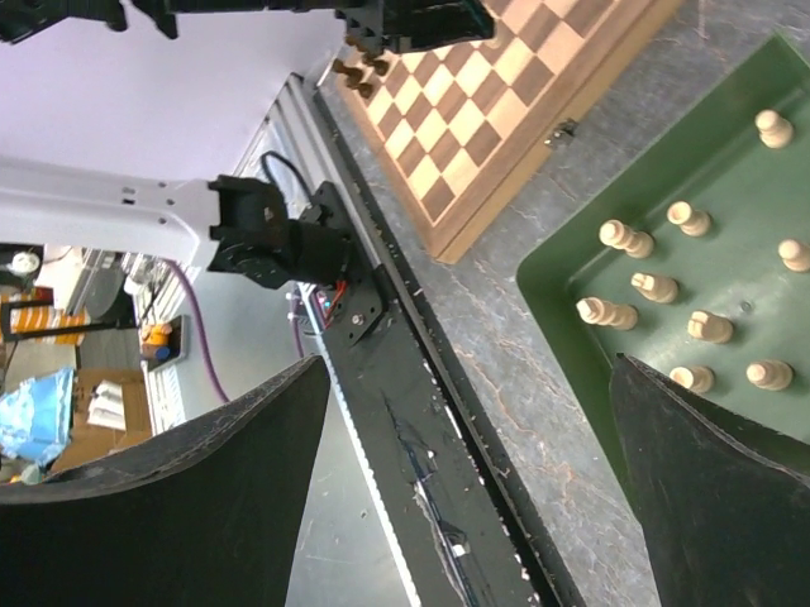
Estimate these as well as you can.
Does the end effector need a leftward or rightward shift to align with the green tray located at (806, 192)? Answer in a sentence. With respect to the fingers, the green tray located at (806, 192) is located on the right.
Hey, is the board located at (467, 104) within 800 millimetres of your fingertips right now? yes
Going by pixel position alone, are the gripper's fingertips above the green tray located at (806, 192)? No.
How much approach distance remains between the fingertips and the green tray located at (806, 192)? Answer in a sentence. The remaining forward travel before the fingers are even with the green tray located at (806, 192) is 15.8 centimetres.
